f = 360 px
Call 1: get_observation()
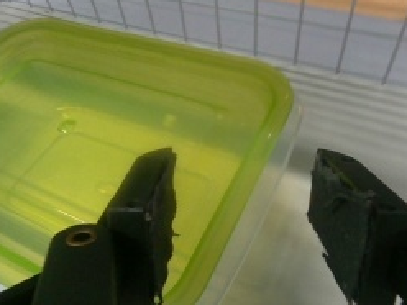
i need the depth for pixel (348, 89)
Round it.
about 8 inches

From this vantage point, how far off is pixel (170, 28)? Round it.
about 10 inches

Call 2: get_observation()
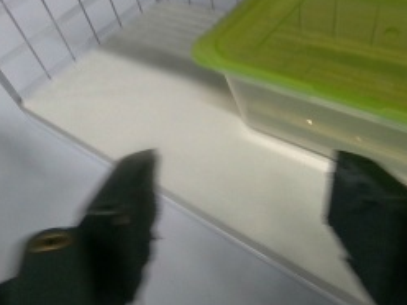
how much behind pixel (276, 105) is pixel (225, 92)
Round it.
about 2 inches

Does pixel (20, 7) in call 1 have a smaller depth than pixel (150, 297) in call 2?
no

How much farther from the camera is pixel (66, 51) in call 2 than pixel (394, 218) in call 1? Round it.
9 inches

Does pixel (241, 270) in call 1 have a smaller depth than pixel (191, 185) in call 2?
yes

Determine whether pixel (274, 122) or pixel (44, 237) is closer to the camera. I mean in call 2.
pixel (44, 237)

